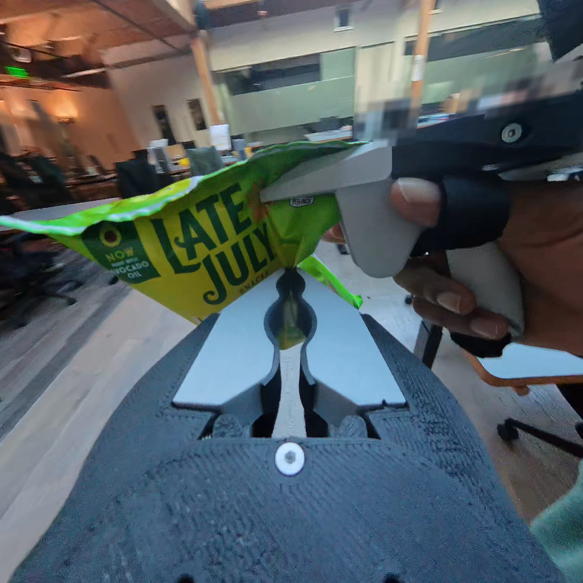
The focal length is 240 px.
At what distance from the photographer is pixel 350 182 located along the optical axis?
10.5 cm

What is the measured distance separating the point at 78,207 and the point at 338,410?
11.763ft

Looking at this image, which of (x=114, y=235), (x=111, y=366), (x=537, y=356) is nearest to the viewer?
(x=114, y=235)

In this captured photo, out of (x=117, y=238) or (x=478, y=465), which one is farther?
(x=117, y=238)

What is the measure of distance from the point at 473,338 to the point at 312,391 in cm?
12.2

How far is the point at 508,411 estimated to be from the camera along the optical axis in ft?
3.72

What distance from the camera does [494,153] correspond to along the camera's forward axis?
8.6 centimetres

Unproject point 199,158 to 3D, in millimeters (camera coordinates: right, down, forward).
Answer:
(-1432, -2070, 3802)

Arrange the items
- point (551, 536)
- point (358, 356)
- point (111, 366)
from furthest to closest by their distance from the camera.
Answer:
point (111, 366) > point (551, 536) > point (358, 356)

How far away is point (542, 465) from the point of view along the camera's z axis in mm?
961

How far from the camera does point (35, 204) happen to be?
3.69m

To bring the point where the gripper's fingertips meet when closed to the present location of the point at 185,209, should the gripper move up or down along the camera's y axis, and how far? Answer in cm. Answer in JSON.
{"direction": "up", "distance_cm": 2.3}

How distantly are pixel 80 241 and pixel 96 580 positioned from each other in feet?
0.34

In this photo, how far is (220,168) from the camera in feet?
12.84

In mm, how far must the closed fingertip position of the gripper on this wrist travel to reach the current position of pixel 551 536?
365

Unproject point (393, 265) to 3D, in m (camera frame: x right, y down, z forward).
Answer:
(0.050, -0.013, 0.120)

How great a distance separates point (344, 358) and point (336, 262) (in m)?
2.38

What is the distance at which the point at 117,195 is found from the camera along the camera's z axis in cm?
432.0

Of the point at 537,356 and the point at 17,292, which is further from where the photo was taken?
the point at 17,292

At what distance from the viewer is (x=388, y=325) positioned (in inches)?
64.84

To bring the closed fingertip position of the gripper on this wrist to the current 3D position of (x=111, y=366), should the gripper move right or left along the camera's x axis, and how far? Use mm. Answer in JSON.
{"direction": "left", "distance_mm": 1233}

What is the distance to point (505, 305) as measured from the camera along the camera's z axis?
0.413 feet

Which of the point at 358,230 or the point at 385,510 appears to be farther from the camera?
the point at 358,230

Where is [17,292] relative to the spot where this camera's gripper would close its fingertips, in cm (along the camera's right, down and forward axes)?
(-301.0, 2.6, 253.4)

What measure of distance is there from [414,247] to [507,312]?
61 mm

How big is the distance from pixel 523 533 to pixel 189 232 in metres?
0.14

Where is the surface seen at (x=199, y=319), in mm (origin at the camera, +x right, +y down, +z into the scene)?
(-50, 16, 134)
